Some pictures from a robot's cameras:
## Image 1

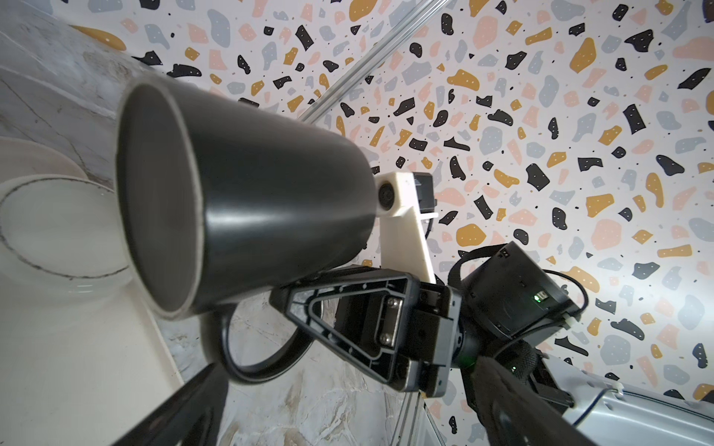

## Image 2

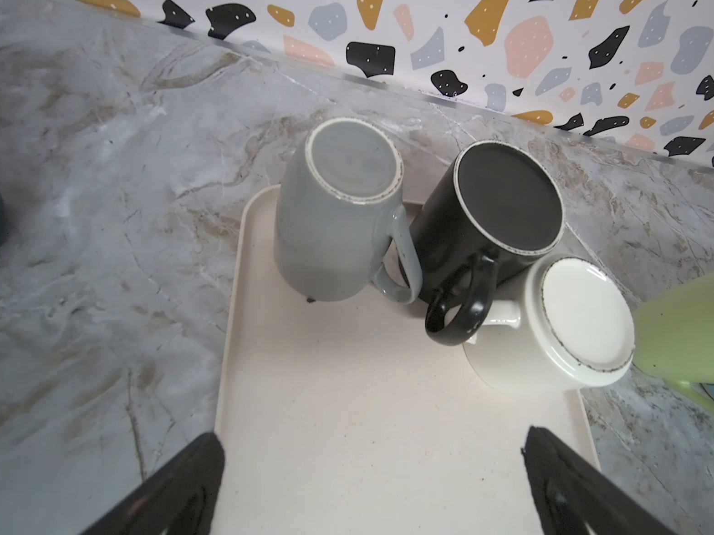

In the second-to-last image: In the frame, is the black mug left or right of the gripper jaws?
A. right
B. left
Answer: B.
